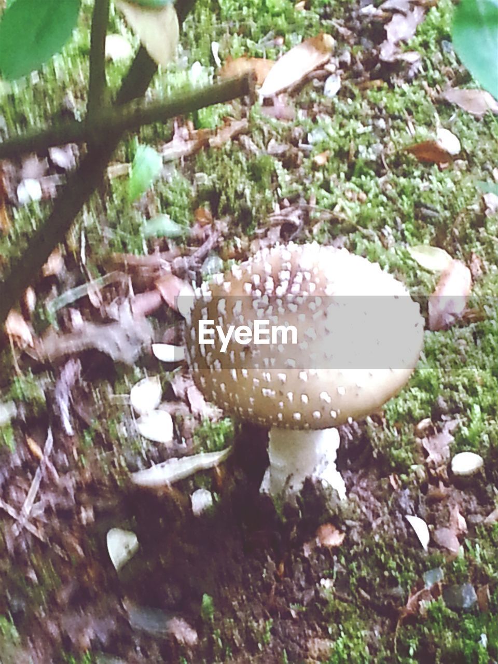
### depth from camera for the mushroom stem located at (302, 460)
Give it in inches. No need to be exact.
15

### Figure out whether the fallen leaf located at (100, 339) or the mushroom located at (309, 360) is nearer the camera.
mushroom

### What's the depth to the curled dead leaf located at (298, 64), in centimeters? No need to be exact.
51

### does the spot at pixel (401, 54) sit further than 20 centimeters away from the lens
Yes

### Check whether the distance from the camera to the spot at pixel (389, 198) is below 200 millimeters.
No

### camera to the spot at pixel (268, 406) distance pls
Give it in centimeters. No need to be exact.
34

